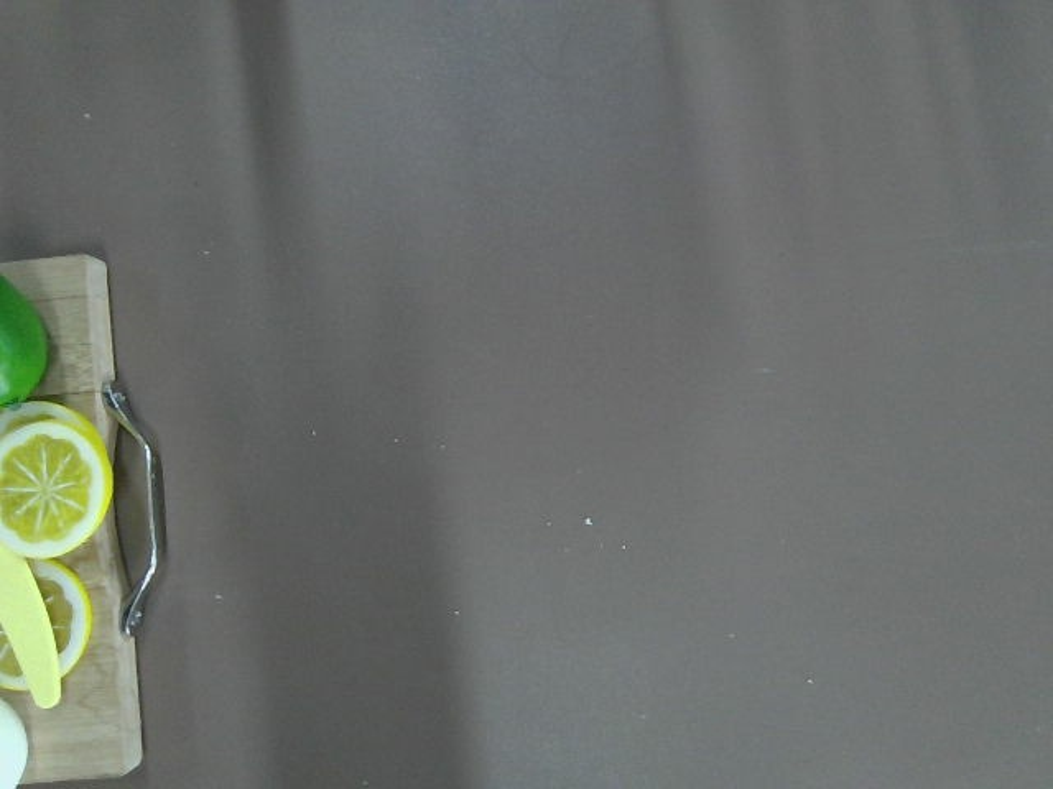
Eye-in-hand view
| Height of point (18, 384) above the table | 4 cm |
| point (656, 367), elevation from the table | 0 cm |
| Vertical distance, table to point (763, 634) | 0 cm |
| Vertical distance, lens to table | 36 cm |
